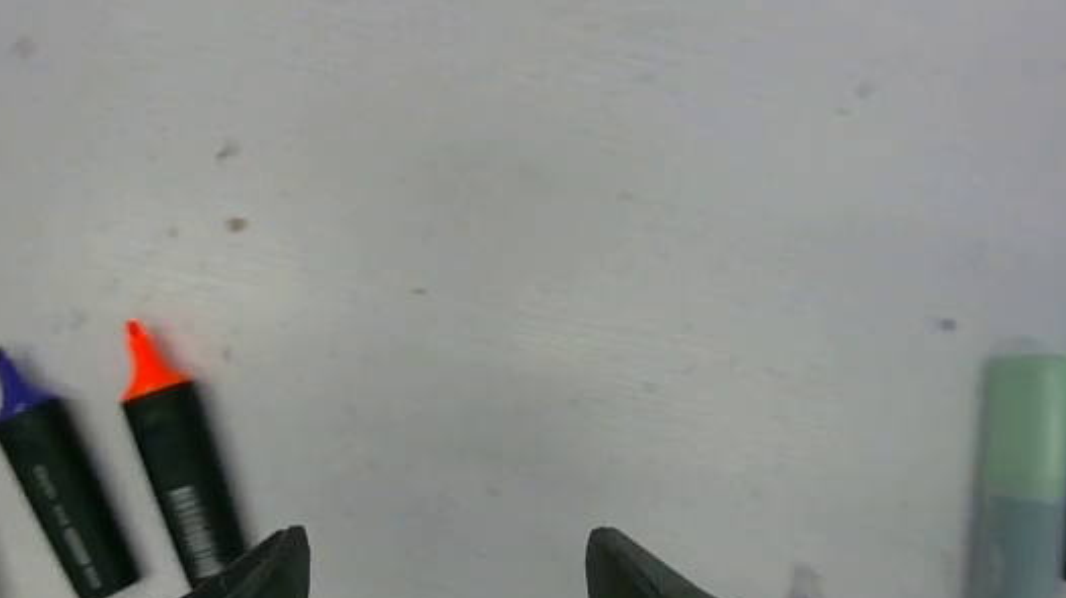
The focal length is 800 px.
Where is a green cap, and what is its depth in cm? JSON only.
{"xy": [1034, 390], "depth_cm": 24.7}
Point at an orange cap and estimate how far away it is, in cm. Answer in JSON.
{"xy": [150, 374], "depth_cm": 27.6}
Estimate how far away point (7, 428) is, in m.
0.280
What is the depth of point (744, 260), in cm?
26.9
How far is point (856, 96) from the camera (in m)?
0.264
